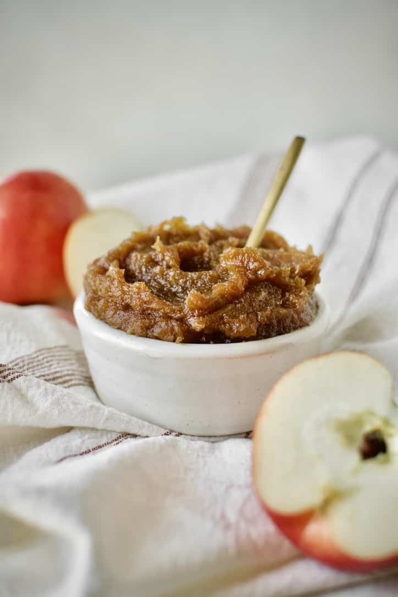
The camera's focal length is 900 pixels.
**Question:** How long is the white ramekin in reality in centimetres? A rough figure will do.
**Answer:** 9 cm

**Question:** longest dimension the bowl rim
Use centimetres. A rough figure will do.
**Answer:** 9 cm

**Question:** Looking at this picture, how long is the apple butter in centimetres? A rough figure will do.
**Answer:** 9 cm

